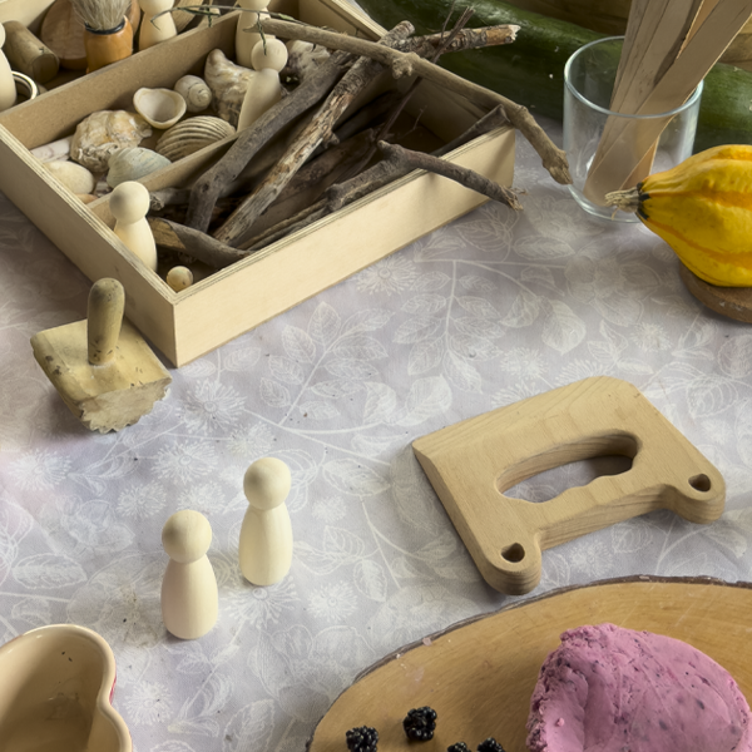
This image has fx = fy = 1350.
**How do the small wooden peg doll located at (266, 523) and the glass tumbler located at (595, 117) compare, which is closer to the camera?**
For the small wooden peg doll located at (266, 523) versus the glass tumbler located at (595, 117), closer to the camera is the small wooden peg doll.

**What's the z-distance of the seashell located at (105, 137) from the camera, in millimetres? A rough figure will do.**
The distance between the lens and the seashell located at (105, 137) is 740 millimetres.

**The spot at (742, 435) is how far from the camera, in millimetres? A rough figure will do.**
In this image, the depth of the spot at (742, 435) is roughly 667 millimetres.

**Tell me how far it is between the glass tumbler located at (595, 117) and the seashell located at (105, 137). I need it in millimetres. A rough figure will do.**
The actual distance between the glass tumbler located at (595, 117) and the seashell located at (105, 137) is close to 267 millimetres.

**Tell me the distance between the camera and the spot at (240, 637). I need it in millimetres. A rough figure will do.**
The camera is separated from the spot at (240, 637) by 590 millimetres.

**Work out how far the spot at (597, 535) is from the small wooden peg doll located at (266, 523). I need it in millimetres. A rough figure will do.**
Between the spot at (597, 535) and the small wooden peg doll located at (266, 523), the distance is 157 millimetres.

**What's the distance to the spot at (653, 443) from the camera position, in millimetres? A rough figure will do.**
The z-distance from the camera to the spot at (653, 443) is 642 millimetres.

